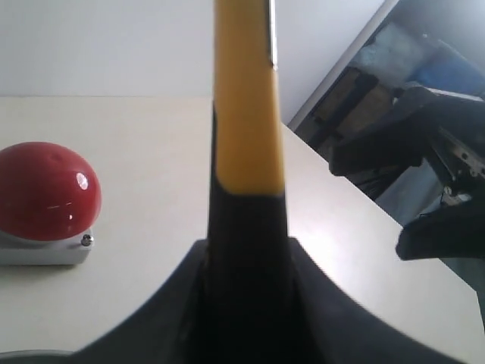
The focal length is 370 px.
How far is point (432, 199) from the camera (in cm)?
174.4
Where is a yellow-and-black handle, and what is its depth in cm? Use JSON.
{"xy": [248, 269], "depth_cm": 7.9}
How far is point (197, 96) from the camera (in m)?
0.78
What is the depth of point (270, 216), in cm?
8.3
